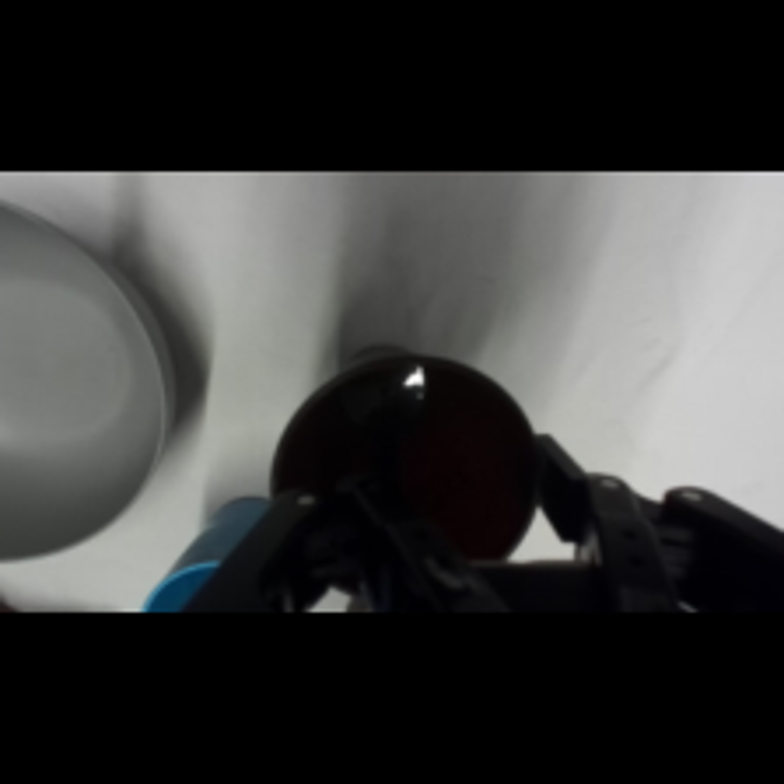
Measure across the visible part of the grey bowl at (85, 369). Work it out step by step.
Physical span ≈ 14.4 cm
Edge pixels: (87, 257), (87, 537)
Span in pixels = 537 − 257 = 280 px
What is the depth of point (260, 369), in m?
0.253
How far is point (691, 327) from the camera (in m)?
0.274
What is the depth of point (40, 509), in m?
0.231
